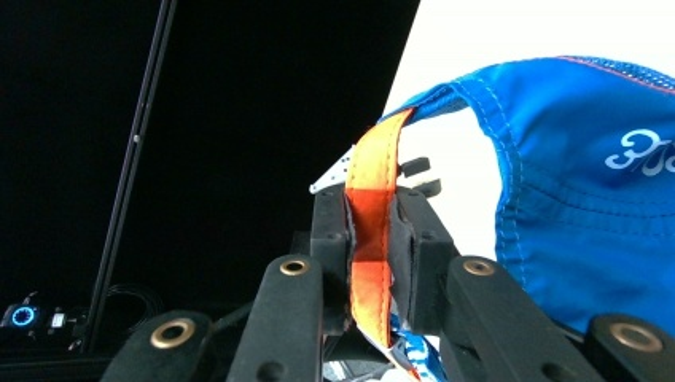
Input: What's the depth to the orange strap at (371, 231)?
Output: 4.5 inches.
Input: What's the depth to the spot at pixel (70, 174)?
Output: 41.3 inches.
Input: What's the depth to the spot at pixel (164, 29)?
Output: 40.3 inches.
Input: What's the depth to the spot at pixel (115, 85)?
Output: 40.4 inches.
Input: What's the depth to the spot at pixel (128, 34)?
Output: 39.4 inches.
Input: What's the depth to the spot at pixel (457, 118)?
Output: 20.3 inches.
